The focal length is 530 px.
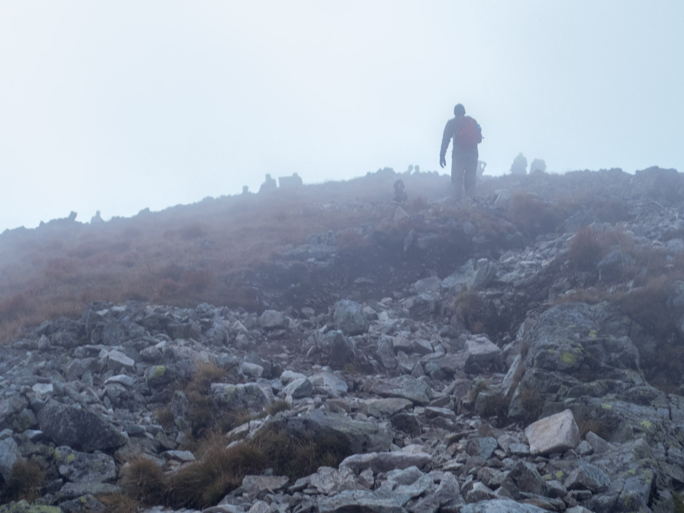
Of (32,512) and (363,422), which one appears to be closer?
(32,512)

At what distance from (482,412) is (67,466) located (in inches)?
220

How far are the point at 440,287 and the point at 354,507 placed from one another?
32.6 feet

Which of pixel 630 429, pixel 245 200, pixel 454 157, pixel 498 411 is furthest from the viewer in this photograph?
pixel 245 200

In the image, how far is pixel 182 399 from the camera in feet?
26.6

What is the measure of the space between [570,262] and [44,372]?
36.7 ft

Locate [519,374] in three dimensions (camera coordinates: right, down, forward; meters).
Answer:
(2.77, 1.83, 8.36)

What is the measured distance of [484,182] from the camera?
29516 millimetres

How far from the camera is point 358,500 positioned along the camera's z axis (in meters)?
5.07

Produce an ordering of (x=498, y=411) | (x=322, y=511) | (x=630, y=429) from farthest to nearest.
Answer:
(x=498, y=411) > (x=630, y=429) > (x=322, y=511)

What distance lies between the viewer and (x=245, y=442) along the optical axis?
6542mm

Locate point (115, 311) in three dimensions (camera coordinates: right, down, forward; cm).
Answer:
(-510, 124, 1179)

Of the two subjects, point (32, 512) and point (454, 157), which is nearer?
point (32, 512)

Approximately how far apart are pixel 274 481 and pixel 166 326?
6.29 metres

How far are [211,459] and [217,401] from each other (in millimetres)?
2064

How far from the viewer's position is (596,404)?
23.0 feet

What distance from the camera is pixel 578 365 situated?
816cm

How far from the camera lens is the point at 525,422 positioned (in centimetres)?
730

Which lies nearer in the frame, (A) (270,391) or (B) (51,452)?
(B) (51,452)

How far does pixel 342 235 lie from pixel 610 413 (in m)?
12.0

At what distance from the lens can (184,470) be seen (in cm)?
614

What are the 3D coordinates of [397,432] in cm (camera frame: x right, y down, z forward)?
(75, 241, 731)

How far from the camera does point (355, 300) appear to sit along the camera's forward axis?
14.7 m
